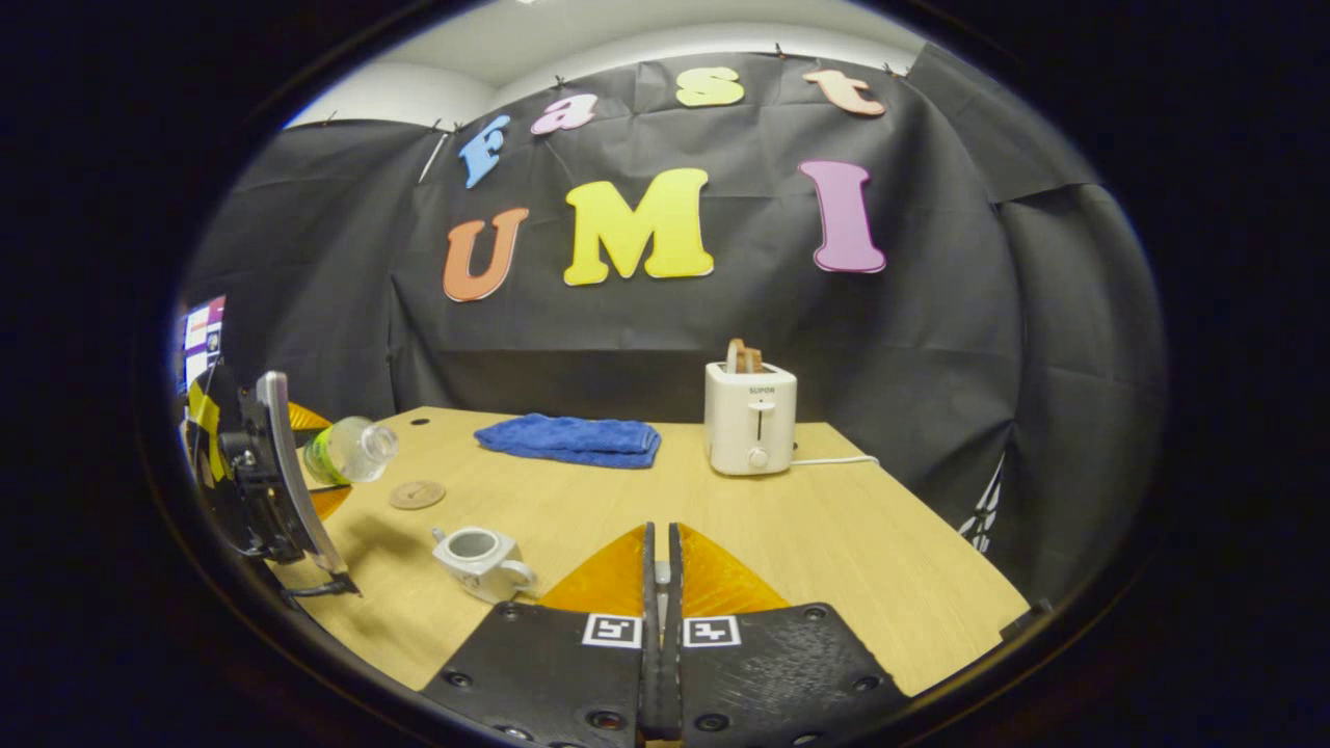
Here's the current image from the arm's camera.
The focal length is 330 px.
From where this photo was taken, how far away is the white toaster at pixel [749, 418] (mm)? ~451 mm
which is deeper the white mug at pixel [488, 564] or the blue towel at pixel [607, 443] the blue towel
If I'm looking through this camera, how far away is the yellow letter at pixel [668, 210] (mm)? ~656 mm
